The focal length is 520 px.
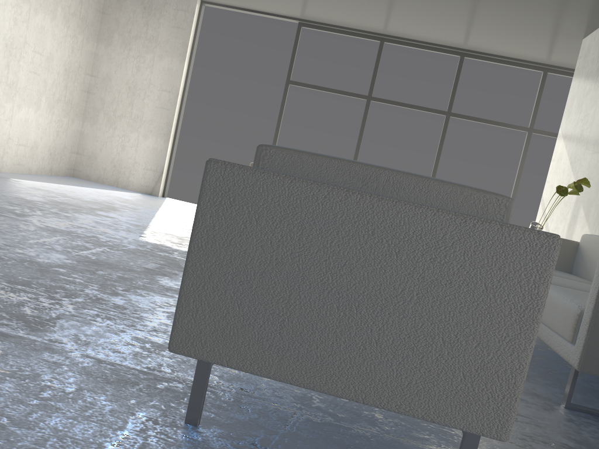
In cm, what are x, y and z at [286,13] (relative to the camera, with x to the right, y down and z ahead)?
(-15, -253, 621)

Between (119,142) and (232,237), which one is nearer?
(232,237)

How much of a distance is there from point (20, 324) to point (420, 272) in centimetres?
118

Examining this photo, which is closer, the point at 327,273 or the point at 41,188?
the point at 327,273

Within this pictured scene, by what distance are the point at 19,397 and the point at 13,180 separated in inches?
173

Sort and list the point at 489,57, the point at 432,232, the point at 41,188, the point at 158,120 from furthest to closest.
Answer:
1. the point at 158,120
2. the point at 489,57
3. the point at 41,188
4. the point at 432,232

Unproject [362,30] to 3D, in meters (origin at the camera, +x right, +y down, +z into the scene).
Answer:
(0.75, -2.32, 6.20)

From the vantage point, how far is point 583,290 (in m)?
2.43

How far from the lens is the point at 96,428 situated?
42.0 inches

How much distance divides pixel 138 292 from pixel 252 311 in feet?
3.79

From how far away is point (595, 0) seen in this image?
4.15 meters

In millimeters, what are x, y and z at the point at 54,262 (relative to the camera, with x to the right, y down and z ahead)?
(-1088, 167, 2299)

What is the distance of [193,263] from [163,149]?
223 inches

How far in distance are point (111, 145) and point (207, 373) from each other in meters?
6.01

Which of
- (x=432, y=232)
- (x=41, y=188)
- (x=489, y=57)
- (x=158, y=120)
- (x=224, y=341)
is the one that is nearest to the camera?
(x=432, y=232)

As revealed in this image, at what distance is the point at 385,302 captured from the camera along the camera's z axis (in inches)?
42.3

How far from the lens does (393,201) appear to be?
106 cm

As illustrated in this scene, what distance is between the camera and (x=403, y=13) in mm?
5369

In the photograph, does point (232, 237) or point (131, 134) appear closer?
point (232, 237)

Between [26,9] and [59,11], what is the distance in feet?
1.78

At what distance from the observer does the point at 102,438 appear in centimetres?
104

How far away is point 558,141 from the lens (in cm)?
502

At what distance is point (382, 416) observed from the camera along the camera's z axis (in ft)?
4.72
